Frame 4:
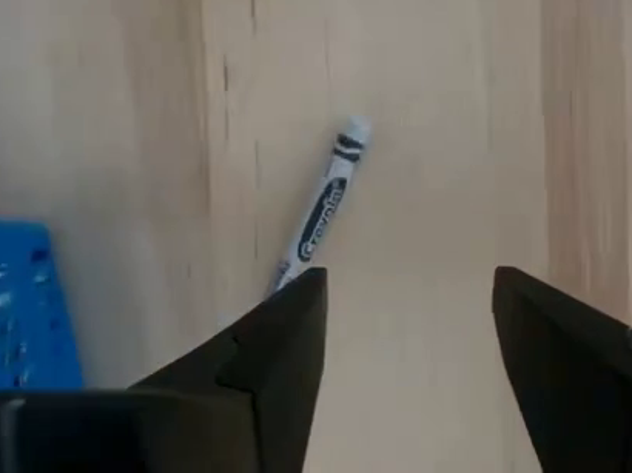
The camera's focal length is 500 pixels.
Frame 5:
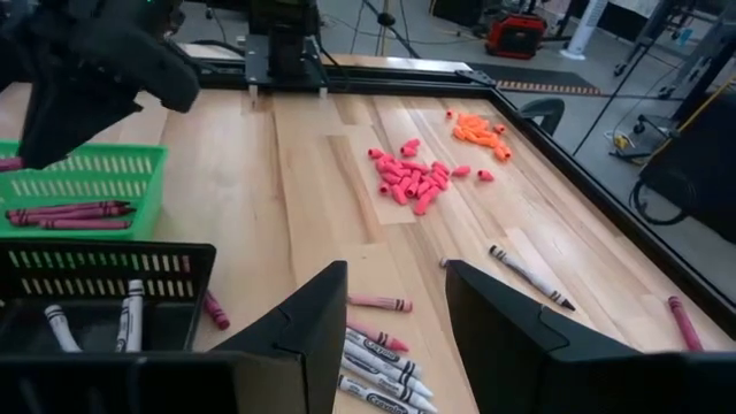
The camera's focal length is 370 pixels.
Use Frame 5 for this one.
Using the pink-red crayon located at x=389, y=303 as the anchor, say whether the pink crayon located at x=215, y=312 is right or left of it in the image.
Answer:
Left.
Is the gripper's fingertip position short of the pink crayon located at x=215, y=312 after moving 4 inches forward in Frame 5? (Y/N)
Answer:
Y.
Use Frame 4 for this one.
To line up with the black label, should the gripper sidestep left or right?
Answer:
Left.
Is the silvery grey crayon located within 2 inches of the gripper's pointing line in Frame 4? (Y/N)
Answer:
Y.
